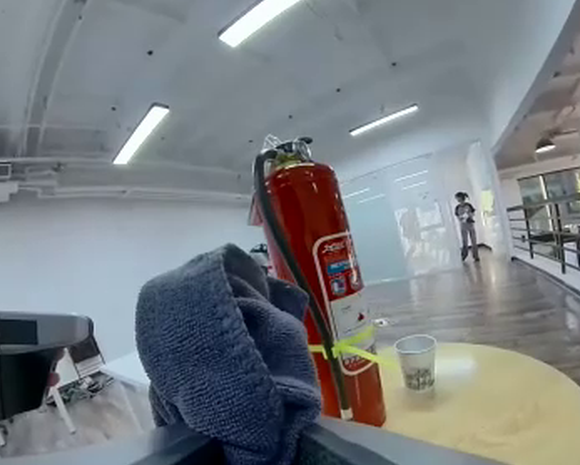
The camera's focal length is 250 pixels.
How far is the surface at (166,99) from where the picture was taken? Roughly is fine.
The depth is 3.4 m.

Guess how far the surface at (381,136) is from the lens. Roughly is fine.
Roughly 5.3 m from the viewpoint.

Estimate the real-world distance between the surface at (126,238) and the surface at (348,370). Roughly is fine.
roughly 4.6 m

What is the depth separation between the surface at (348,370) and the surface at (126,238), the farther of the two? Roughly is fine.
by 3.6 m

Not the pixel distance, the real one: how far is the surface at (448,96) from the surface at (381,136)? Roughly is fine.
They're about 1.5 m apart.

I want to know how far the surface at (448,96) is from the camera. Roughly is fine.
Approximately 4.4 m.

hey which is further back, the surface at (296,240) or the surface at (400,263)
My answer is the surface at (400,263).

